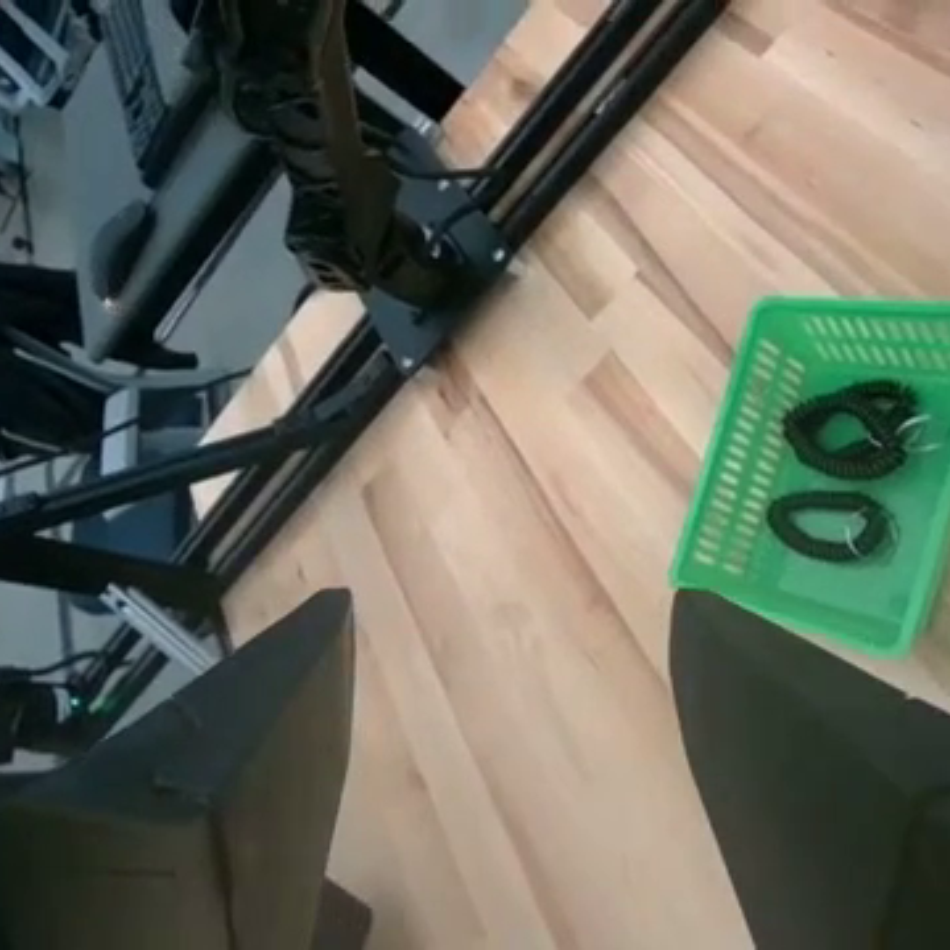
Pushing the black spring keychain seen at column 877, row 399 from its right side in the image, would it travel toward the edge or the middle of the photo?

the middle

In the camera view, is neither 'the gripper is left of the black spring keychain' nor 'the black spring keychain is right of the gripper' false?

yes

